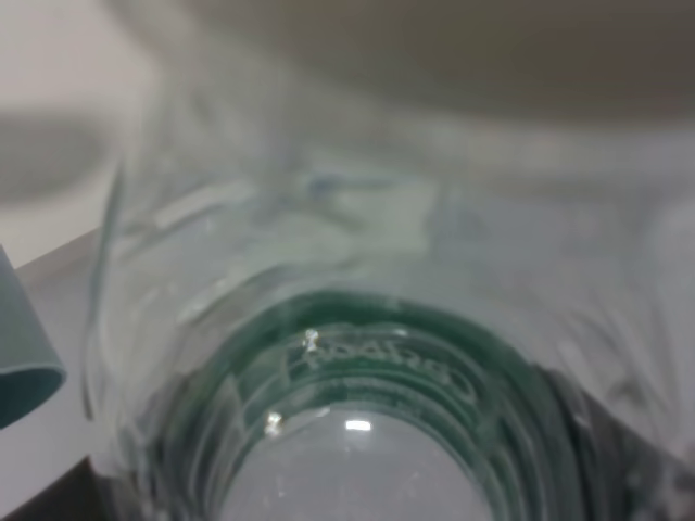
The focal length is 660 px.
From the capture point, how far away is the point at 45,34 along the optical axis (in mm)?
221

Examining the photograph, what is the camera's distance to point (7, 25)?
0.209 metres

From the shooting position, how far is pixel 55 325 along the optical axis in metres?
0.401

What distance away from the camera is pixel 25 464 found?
37.5 centimetres

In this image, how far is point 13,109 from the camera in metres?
0.236

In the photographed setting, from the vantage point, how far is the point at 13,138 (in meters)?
0.249

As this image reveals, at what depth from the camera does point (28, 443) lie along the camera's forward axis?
380mm
